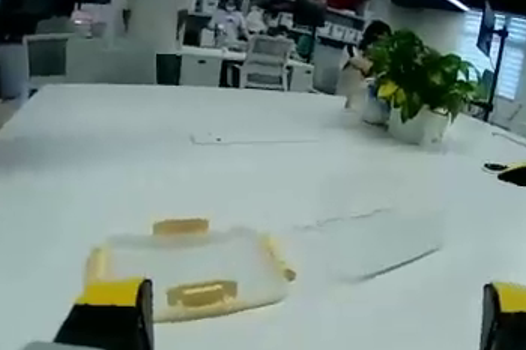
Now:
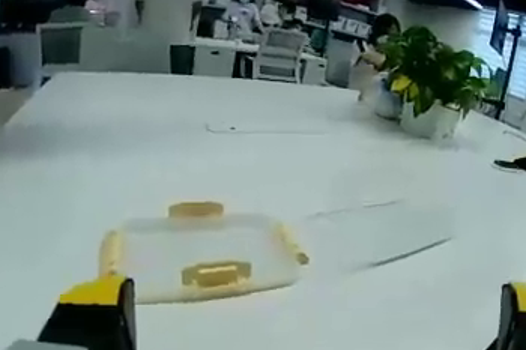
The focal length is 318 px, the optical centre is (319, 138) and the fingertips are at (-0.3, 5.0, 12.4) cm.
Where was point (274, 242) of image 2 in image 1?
[261, 256]
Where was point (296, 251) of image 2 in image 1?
[283, 267]
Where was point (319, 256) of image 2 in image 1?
[307, 271]
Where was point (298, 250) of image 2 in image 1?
[285, 266]
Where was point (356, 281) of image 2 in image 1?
[346, 295]
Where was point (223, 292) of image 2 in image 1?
[209, 311]
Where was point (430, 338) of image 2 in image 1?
out of view
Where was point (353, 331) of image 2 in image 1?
[344, 347]
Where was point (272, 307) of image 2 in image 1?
[261, 324]
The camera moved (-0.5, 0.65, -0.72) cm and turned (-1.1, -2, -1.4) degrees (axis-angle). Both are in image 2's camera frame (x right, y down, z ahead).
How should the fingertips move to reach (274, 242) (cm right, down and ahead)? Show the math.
Match in image 1: (261, 256)
Lens distortion: small
Without the rotation = (261, 256) rotated by (1.1, 2, 1.4) degrees = (270, 247)
Disparity in y = 247 - 242 = 5 px, too small to triangulate
Depth by eye ≈ 32.5 cm
Right of the camera ≈ -4.9 cm
Down from the camera ≈ 11.1 cm
From the fingertips = (right, down, depth) - fingertips = (-4.9, 11.1, 32.5) - (-0.3, 5.0, 12.4) = (-4.6, 6.1, 20.1) cm
Between the fingers? no
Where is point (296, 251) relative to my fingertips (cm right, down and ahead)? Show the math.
Match in image 1: (283, 267)
Lens distortion: small
Without the rotation = (283, 267) rotated by (1.1, 2, 1.4) degrees = (291, 259)
Disparity in y = 259 - 251 = 8 px, too small to triangulate
Depth by eye ≈ 30.9 cm
Right of the camera ≈ -2.4 cm
Down from the camera ≈ 11.5 cm
From the fingertips = (right, down, depth) - fingertips = (-2.4, 11.5, 30.9) - (-0.3, 5.0, 12.4) = (-2.1, 6.5, 18.5) cm
Between the fingers? no
